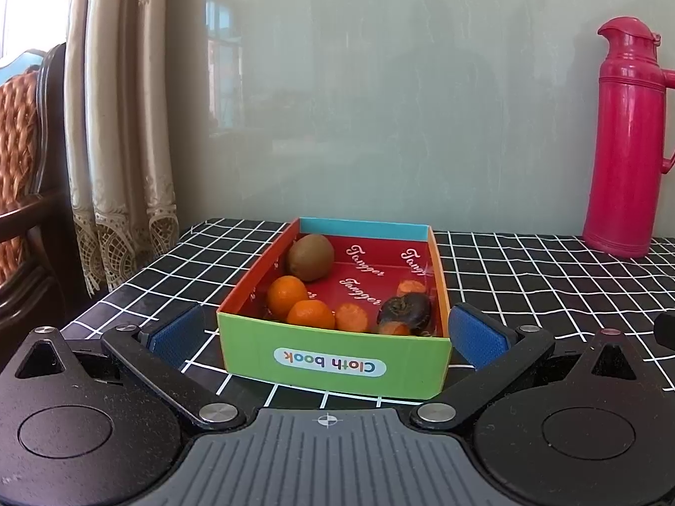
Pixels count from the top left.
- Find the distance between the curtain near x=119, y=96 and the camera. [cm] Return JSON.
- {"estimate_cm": 57.1}
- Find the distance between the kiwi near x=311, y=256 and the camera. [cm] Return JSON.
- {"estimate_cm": 41.2}
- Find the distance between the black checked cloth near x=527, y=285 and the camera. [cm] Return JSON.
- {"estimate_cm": 40.3}
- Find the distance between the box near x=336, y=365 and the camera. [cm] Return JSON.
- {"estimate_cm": 24.2}
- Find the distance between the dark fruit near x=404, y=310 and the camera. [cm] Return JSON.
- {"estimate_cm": 31.3}
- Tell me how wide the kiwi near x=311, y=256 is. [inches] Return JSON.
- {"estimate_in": 2.2}
